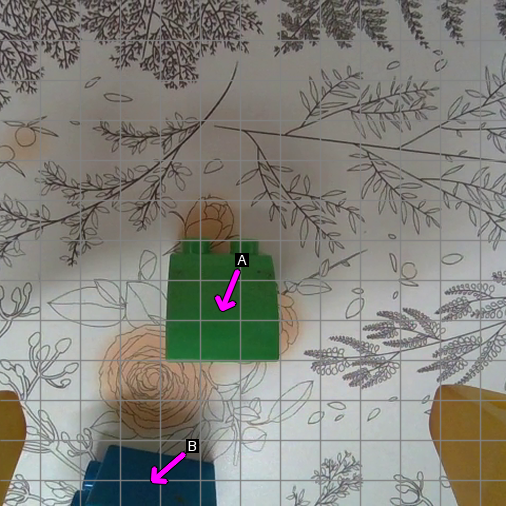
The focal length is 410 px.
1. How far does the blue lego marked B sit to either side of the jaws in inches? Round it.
Left 1in
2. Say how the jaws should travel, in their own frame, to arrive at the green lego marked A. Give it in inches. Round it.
Left 0in; up 0in; forward 1in
